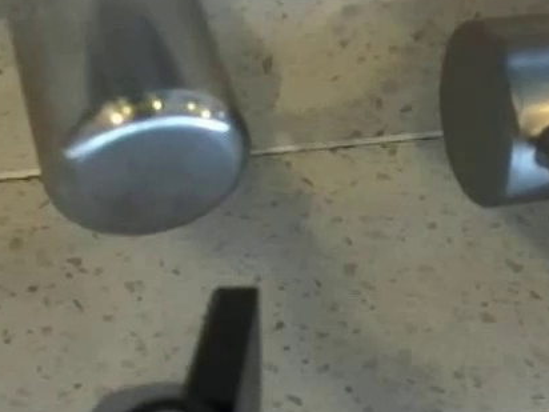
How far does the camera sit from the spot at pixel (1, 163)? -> 27.6 centimetres
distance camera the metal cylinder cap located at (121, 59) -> 19.2 centimetres
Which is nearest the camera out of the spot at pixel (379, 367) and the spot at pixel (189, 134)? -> the spot at pixel (189, 134)
